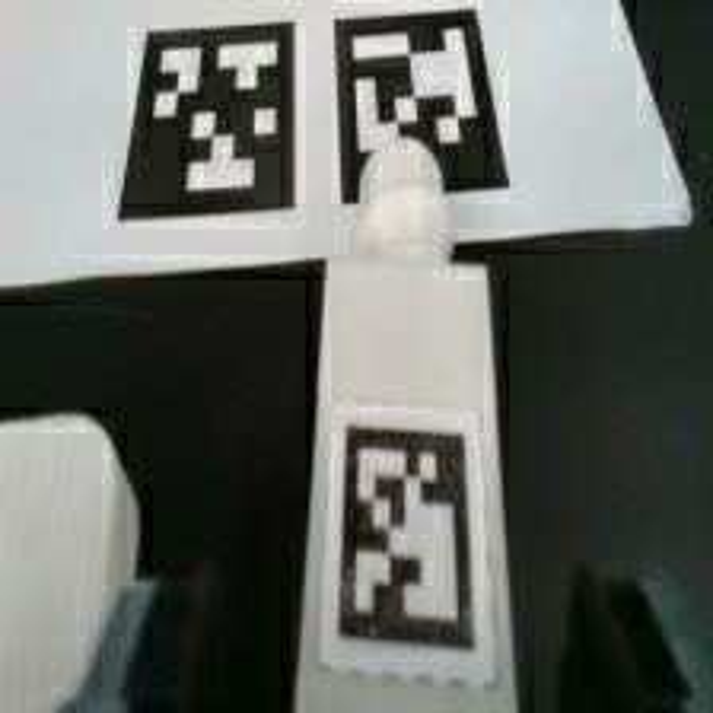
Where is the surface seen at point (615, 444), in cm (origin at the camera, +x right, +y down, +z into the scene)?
(5.9, 1.2, 11.6)

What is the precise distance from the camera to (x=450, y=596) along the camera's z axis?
0.243 ft

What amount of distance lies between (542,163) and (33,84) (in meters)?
0.157

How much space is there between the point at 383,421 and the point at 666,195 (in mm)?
107

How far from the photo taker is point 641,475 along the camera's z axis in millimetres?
114

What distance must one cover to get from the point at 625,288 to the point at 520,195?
30mm

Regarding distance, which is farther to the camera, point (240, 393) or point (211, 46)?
point (211, 46)

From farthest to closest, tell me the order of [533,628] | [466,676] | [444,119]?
1. [444,119]
2. [533,628]
3. [466,676]

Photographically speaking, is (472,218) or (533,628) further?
(472,218)

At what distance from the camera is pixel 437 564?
0.248 feet

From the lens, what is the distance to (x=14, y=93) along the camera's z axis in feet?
0.513

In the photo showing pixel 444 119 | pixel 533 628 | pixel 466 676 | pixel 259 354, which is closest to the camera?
pixel 466 676

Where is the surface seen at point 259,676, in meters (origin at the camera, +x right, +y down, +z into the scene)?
(-0.020, 0.036, 0.098)

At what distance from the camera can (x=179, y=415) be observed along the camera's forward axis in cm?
11.8

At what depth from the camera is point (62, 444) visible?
3.60 inches

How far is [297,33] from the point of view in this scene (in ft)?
0.548

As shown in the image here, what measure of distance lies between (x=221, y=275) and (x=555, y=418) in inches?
3.39

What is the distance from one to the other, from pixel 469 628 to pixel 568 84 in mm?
122

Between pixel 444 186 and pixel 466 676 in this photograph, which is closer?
pixel 466 676

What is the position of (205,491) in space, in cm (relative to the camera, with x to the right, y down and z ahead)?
(-3.5, 1.8, 11.2)

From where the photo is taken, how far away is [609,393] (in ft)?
0.397

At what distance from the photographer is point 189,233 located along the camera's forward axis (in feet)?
0.450
